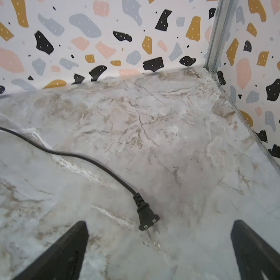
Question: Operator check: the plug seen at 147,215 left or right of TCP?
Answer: Left

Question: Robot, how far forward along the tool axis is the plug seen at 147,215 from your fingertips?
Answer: ~3.2 in

